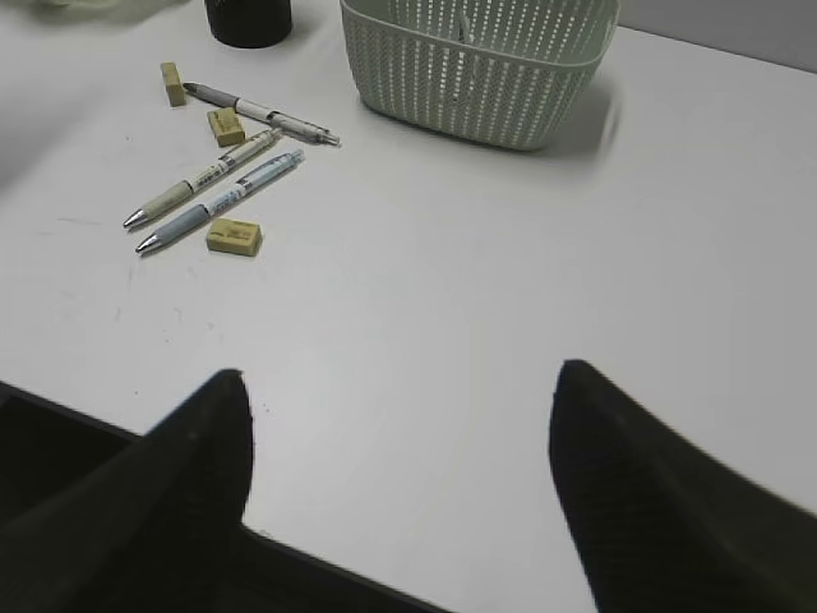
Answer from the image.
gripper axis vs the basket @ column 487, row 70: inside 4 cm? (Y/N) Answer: N
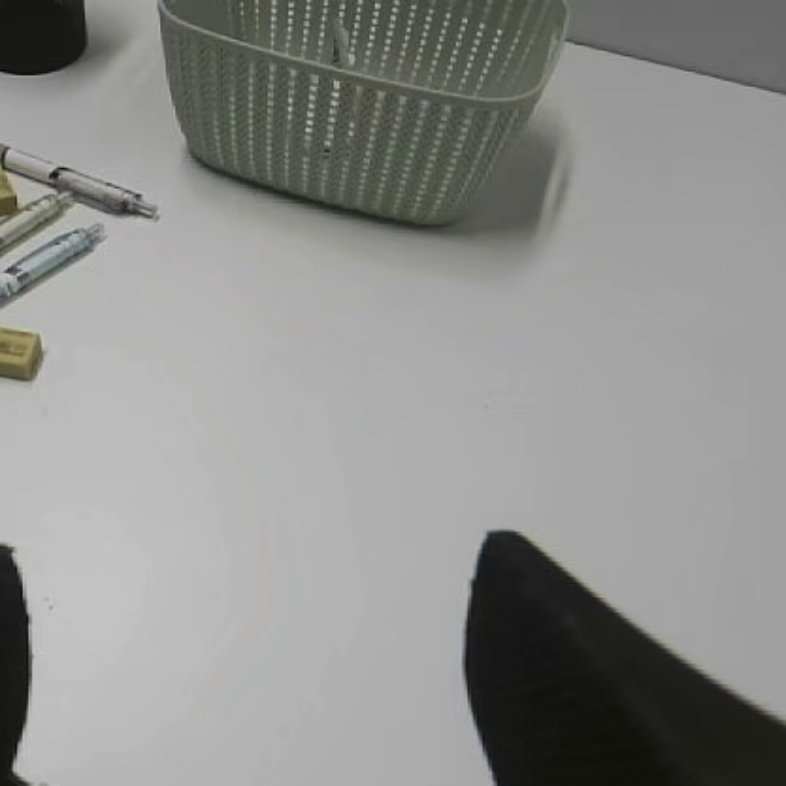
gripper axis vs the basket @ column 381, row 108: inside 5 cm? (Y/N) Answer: N
